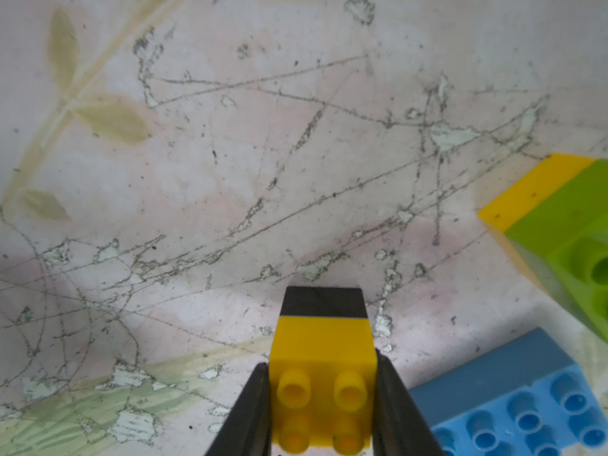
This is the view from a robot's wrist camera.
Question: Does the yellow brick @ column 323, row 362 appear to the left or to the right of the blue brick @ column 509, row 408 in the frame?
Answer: left

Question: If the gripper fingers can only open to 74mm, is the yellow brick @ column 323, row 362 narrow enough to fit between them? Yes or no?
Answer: yes

